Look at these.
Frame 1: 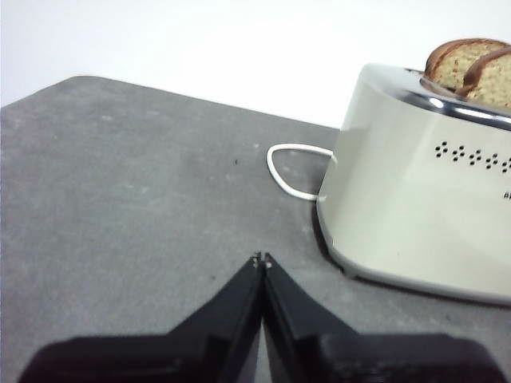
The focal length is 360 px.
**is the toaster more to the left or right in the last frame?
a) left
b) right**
b

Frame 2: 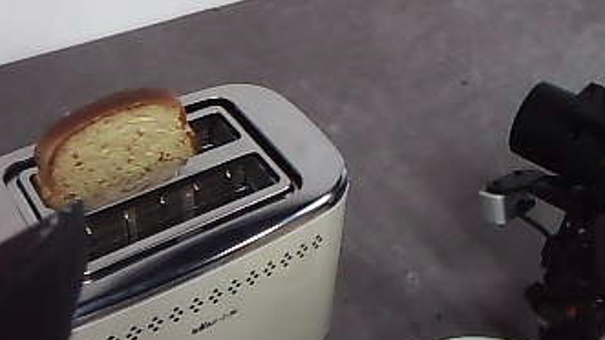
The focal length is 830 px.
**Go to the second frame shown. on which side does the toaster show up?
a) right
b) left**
b

